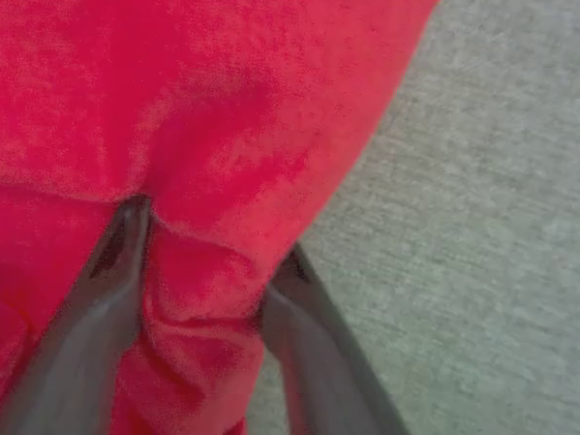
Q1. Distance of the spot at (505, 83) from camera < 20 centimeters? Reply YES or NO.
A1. YES

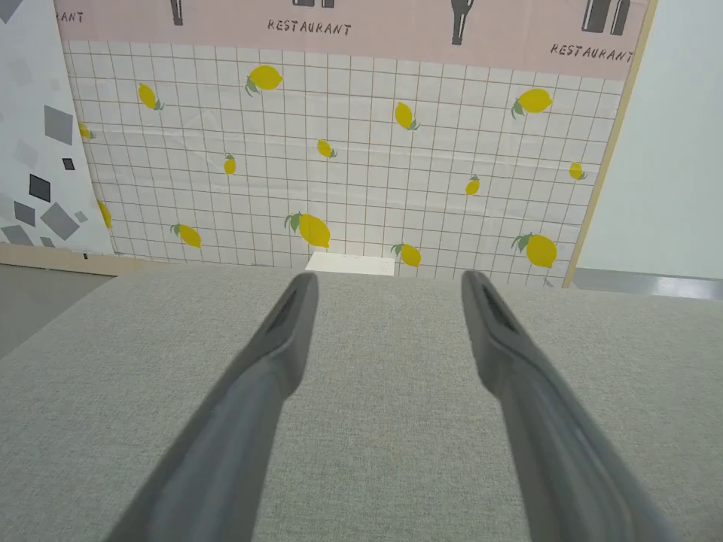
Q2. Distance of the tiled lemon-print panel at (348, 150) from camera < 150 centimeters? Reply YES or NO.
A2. YES

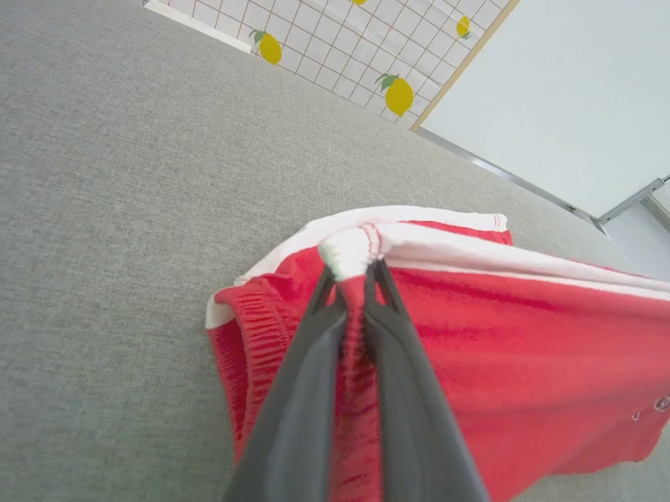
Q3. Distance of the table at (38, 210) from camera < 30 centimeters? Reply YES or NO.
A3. YES

